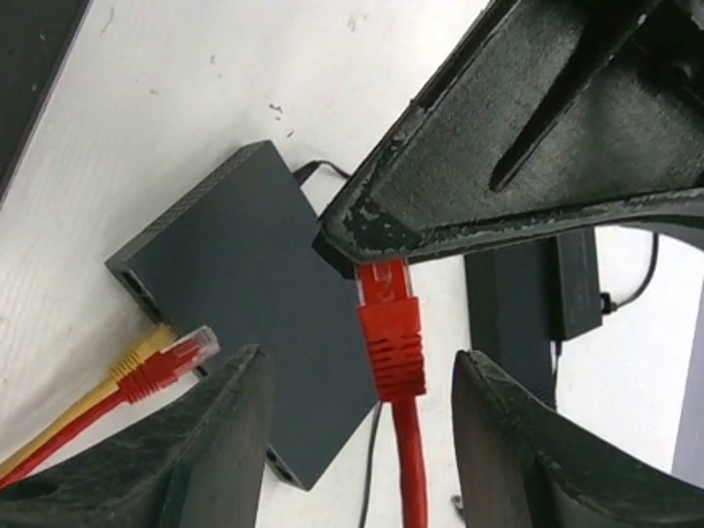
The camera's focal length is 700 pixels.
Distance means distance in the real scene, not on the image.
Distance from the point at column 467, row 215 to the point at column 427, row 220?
0.9 centimetres
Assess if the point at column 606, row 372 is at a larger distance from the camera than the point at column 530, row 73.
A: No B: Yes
B
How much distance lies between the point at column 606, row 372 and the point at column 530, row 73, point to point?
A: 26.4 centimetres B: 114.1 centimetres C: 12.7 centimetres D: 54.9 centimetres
D
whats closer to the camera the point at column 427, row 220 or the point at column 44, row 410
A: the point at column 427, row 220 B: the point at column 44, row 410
A
